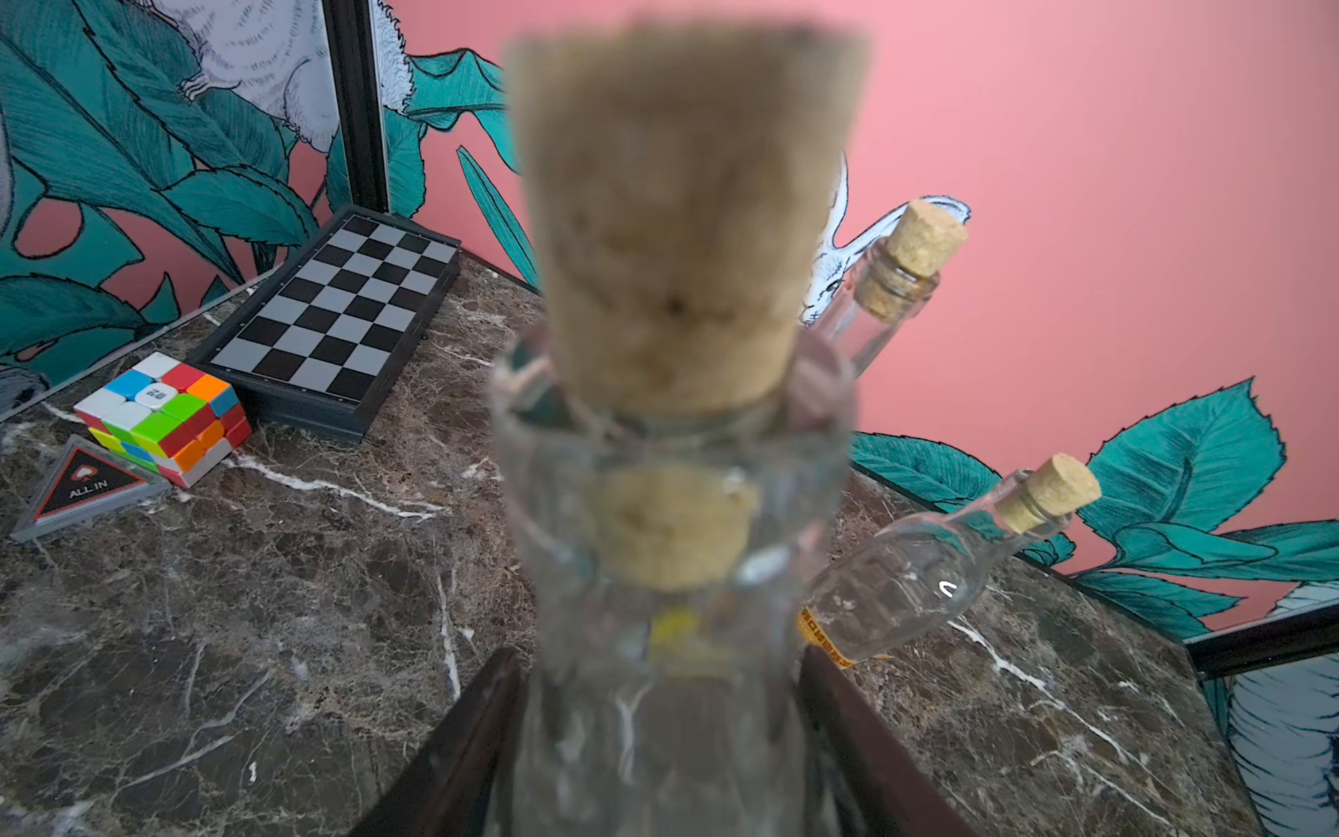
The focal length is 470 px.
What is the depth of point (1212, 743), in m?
0.499
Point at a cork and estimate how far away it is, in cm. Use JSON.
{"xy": [1062, 483], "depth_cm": 20.6}
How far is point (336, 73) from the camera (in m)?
0.494
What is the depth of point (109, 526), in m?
0.312
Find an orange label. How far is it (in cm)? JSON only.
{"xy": [811, 629], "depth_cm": 31.9}
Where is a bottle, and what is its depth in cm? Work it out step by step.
Position in the image: (886, 594)
Endpoints: (808, 640), (1087, 469)
Apparent size = √((1087 − 808)² + (640 − 469)²) = 327 px
True size ≈ 18.6 cm
Depth = focal length × true size ÷ apparent size = 470 × 18.6 ÷ 327 = 26.7 cm
